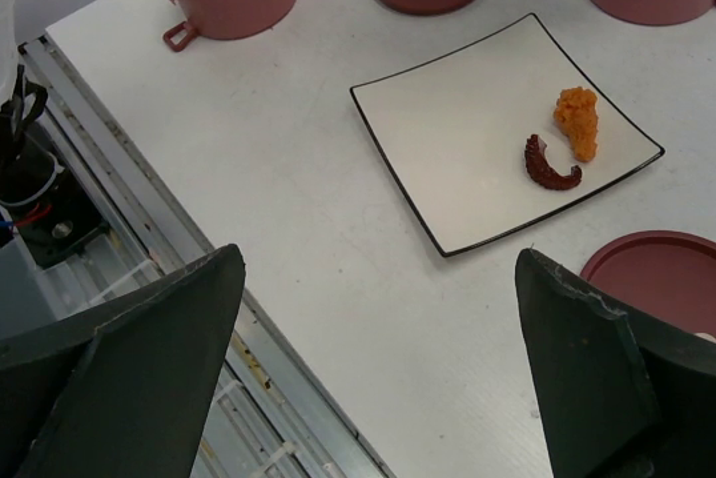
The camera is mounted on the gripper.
the red disc lid at pixel 684,280 fingertip range	34 centimeters
forward distance from the gripper tips along the gripper's pointing direction to the square plate at pixel 450,121	30 centimeters
end effector lateral offset to the square plate at pixel 450,121	right: 5 centimeters
